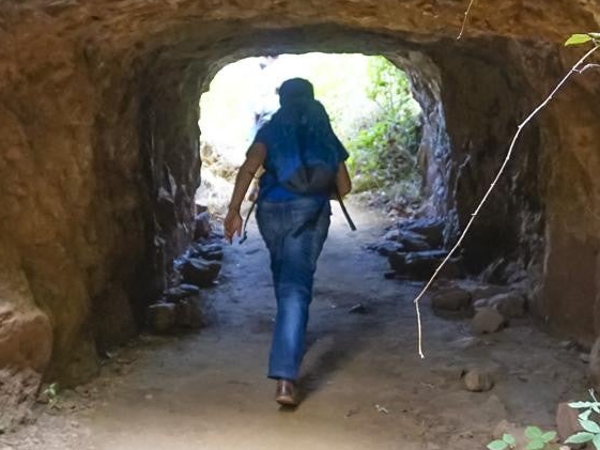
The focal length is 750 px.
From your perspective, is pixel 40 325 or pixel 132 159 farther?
pixel 132 159

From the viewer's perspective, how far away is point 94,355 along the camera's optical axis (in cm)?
394

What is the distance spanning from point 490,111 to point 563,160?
153 centimetres

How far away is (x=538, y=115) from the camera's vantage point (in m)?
4.26

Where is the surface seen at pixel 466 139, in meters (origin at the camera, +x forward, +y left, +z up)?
(5.97, -1.34, 0.69)

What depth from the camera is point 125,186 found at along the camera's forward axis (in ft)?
15.1

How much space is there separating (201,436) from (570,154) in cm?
232

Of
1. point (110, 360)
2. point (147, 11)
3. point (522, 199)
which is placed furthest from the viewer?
point (522, 199)

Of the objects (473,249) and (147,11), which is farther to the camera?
(473,249)

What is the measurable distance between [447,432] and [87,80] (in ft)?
7.87

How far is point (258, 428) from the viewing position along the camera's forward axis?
3410 mm

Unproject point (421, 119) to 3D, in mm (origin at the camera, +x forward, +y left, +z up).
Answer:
(8934, -1468, 1276)

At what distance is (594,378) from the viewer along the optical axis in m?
3.47

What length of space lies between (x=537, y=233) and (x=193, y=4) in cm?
268

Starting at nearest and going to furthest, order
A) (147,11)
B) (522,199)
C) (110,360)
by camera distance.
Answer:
1. (147,11)
2. (110,360)
3. (522,199)

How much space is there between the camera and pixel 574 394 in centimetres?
349

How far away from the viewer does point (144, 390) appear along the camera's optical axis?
3810 mm

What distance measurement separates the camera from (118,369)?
403 cm

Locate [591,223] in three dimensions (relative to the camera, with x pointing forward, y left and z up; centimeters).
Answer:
(377, -148, 1)

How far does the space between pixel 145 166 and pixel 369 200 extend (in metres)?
4.81

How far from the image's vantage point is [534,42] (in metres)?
3.73

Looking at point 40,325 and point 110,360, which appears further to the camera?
point 110,360

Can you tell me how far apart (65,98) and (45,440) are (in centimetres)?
156
